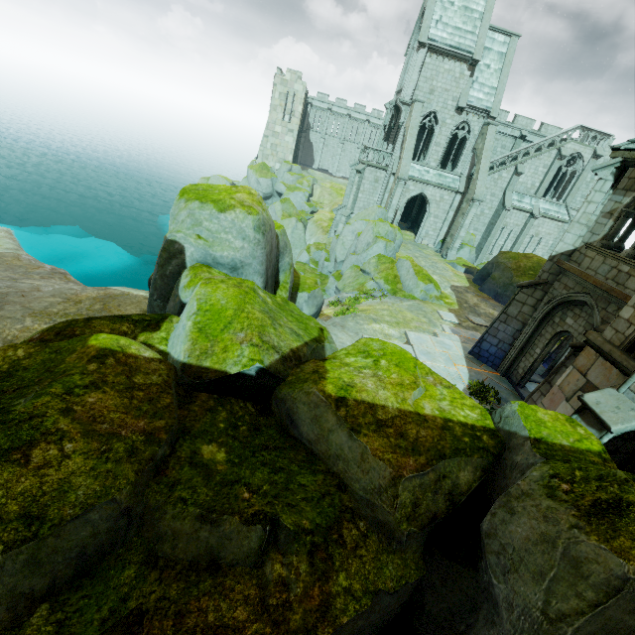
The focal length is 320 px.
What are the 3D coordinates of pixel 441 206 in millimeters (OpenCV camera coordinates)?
(12474, -11172, 32062)

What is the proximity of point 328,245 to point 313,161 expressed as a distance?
3475 centimetres

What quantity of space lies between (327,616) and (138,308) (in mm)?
17894

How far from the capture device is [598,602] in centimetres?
243

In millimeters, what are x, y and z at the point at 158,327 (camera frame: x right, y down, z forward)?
(-2537, 166, 5059)

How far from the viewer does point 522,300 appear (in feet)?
40.2

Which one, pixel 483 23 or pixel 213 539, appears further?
pixel 483 23

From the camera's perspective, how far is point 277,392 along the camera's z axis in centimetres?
431

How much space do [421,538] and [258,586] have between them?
1696 millimetres

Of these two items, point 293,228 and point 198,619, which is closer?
point 198,619

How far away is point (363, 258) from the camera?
2447cm

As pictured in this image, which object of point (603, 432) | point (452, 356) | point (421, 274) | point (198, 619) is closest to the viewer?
point (198, 619)

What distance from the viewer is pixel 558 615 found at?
254 centimetres

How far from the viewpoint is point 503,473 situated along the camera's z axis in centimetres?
366

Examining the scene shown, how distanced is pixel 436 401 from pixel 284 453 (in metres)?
2.13

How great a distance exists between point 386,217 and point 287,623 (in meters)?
29.0

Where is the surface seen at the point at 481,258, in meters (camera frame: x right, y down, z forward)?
(17.79, -6.40, 34.41)

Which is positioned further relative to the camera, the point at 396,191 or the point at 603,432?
the point at 396,191

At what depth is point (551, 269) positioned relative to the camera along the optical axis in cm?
1144

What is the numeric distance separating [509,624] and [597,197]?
12.4 meters

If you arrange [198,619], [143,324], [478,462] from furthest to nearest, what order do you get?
1. [143,324]
2. [478,462]
3. [198,619]

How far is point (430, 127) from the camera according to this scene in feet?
104

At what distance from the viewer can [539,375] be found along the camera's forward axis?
45.0ft
